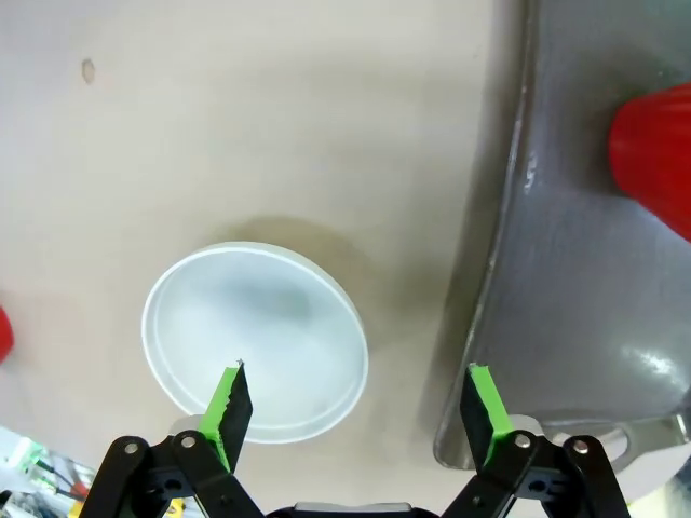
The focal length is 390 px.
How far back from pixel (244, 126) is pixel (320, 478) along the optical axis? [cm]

9.2 centimeters

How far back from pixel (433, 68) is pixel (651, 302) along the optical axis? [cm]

3.9 centimeters

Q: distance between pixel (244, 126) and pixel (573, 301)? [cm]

21.5 centimeters

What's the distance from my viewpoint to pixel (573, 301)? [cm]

21.5 centimeters

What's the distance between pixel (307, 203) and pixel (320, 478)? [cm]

21.5 centimeters

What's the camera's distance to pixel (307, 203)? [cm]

20.1 centimeters

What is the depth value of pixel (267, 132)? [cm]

18.8 centimeters

